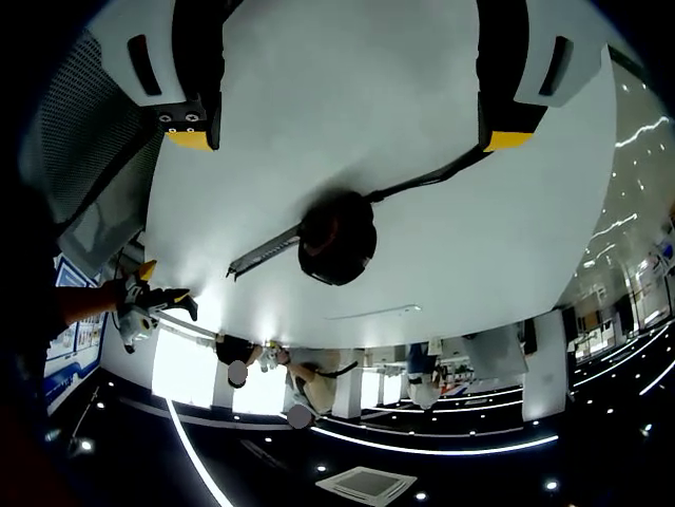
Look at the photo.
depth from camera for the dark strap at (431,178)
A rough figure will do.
In this image, the depth of the dark strap at (431,178) is roughly 22 cm.
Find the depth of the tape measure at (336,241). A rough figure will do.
In camera coordinates, the tape measure at (336,241) has a depth of 20 cm.
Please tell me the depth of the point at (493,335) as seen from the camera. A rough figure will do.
Along the camera's viewing axis, the point at (493,335) is 108 cm out.
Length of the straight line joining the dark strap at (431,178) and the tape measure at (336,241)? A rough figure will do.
From the dark strap at (431,178) to the tape measure at (336,241) it is 12 cm.
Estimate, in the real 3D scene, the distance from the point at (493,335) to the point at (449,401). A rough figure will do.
In the real scene, the point at (493,335) and the point at (449,401) are separated by 601 cm, point to point.
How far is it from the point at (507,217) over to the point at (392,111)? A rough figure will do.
The distance from the point at (507,217) to the point at (392,111) is 23 cm.
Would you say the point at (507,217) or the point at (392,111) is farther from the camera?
In this photo, of the point at (507,217) and the point at (392,111), the more distant one is the point at (507,217).
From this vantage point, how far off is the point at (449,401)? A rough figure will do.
The point at (449,401) appears at a camera distance of 500 cm.
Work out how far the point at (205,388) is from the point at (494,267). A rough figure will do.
Straight-line distance, the point at (205,388) to the point at (494,267): 534 cm.
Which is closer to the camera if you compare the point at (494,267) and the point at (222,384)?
From the camera's viewpoint, the closer of the point at (494,267) and the point at (222,384) is the point at (494,267).
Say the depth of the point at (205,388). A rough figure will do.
The depth at the point at (205,388) is 340 cm.
